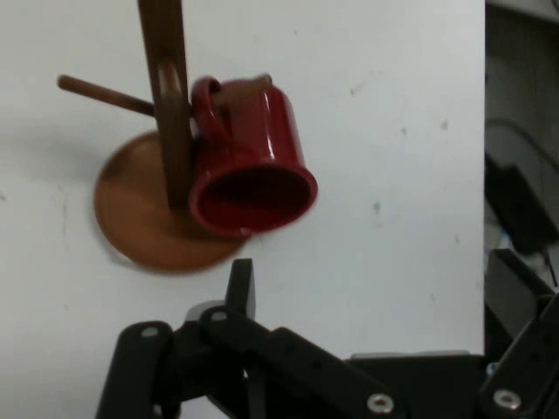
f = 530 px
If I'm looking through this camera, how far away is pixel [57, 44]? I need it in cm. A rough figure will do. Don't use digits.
fifty-six centimetres
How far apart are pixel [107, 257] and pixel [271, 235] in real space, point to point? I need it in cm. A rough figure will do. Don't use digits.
fifteen centimetres
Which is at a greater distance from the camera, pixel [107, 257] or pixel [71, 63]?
pixel [71, 63]
